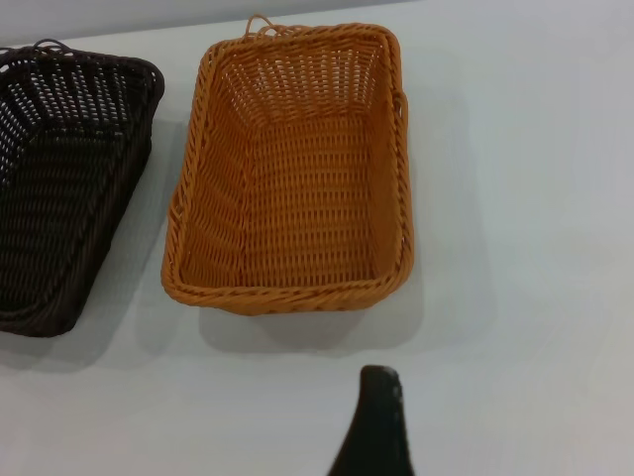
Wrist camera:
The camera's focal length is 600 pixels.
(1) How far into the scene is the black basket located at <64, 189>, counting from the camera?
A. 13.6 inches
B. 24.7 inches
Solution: B. 24.7 inches
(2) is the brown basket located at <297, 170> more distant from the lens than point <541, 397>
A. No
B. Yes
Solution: B. Yes
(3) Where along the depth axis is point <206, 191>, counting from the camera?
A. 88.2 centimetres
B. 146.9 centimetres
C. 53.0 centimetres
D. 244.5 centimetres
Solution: C. 53.0 centimetres
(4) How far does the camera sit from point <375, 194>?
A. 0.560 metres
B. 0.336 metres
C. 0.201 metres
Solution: A. 0.560 metres
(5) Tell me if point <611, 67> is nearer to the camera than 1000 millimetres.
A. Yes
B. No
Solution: A. Yes
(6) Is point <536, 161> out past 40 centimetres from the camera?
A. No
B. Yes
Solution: B. Yes
